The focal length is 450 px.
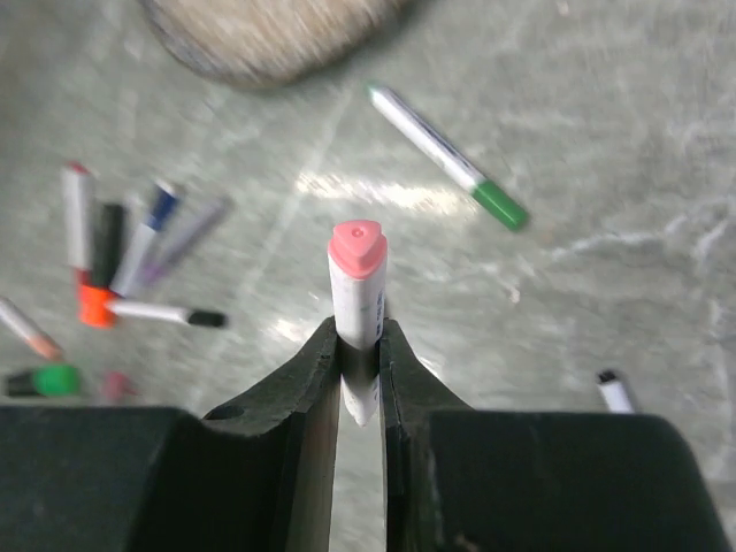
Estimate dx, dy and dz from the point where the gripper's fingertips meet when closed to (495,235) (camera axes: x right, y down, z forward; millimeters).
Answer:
(71, -40, 102)

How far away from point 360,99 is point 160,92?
18.6 centimetres

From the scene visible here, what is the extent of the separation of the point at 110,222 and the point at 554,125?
1.134 ft

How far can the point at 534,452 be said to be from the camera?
3.2cm

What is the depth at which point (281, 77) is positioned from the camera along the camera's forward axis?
291mm

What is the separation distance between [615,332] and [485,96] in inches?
5.70

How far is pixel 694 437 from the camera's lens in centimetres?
21.3

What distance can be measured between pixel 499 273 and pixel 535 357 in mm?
49

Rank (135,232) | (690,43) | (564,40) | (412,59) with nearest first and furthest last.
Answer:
(690,43) < (564,40) < (412,59) < (135,232)

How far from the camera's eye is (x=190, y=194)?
1.149 ft

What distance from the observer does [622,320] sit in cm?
22.5

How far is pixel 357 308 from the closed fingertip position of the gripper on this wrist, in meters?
0.033

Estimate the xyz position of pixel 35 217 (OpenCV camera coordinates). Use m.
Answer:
(-0.337, -0.055, 0.441)

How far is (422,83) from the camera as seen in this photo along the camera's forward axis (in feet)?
0.880

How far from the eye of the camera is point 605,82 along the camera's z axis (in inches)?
8.93

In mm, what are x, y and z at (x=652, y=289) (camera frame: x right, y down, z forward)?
(135, 8, 219)

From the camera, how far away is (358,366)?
0.141 meters

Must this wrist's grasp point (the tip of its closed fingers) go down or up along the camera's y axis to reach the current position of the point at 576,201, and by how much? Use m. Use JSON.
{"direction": "up", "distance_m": 0.056}

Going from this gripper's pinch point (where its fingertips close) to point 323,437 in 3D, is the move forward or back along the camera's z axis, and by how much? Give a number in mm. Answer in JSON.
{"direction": "back", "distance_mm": 54}

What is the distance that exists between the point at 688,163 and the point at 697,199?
18 millimetres

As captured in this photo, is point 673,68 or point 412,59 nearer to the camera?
point 673,68

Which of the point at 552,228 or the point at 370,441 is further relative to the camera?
the point at 370,441

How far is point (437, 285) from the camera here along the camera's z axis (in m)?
0.266

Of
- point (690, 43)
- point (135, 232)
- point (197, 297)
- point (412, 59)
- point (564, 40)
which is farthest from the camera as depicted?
point (135, 232)

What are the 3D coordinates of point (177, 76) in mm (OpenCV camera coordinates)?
(-157, -156, 355)

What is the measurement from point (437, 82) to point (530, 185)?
0.083 meters

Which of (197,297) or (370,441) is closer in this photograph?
(370,441)
